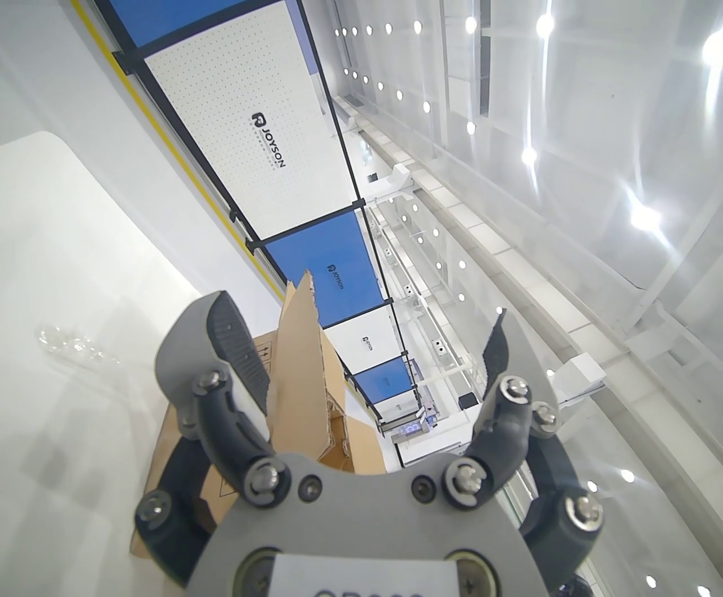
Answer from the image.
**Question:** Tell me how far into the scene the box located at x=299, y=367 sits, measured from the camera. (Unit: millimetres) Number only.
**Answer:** 276

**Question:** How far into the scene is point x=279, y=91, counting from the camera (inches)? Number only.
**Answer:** 71.3

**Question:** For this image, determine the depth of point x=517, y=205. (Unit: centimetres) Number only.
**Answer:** 872.8

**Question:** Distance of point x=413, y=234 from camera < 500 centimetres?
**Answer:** nope

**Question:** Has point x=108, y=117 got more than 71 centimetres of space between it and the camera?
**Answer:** yep

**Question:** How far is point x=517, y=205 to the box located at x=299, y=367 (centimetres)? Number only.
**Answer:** 1027.1

